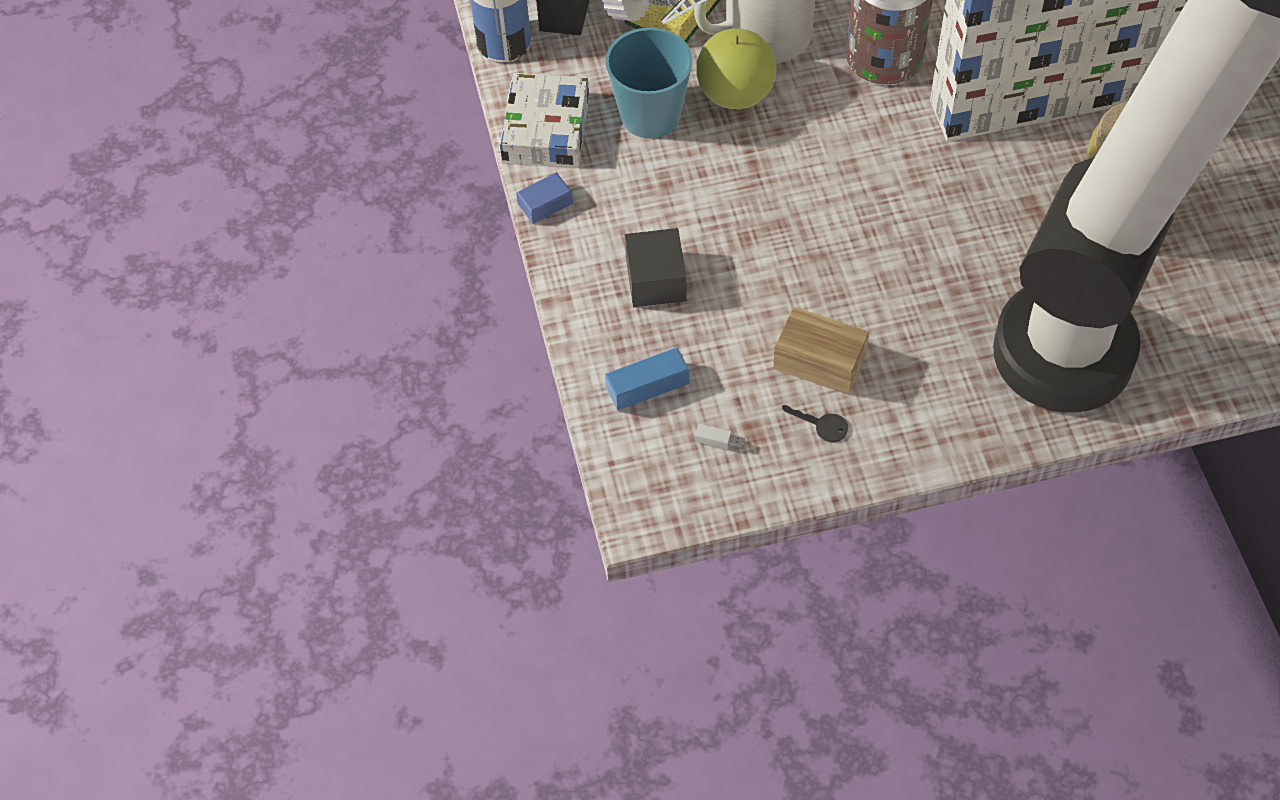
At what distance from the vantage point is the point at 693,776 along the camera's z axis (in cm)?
229.1

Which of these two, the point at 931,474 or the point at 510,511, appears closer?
the point at 931,474

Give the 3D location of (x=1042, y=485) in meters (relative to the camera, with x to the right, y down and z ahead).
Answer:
(0.529, 0.112, 2.488)

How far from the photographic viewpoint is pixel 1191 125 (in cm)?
129.4

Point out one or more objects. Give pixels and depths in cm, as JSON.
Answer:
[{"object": "box", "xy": [544, 120], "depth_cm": 174.6}, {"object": "block", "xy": [820, 350], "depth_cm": 159.8}]

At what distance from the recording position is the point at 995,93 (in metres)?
1.713

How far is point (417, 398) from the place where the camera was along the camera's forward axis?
258.2cm

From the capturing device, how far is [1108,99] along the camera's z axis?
1.760 m

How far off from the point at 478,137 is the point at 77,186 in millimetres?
594

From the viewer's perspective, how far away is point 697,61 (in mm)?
1761

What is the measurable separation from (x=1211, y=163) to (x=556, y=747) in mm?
1067

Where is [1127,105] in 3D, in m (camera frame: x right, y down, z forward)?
(0.349, -0.211, 1.353)

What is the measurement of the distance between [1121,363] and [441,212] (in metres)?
1.375

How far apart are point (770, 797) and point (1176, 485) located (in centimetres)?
69.0

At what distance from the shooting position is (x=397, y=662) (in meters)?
2.379

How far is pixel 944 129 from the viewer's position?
5.760 feet

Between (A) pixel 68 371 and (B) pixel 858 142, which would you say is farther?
(A) pixel 68 371

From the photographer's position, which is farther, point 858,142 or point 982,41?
point 858,142
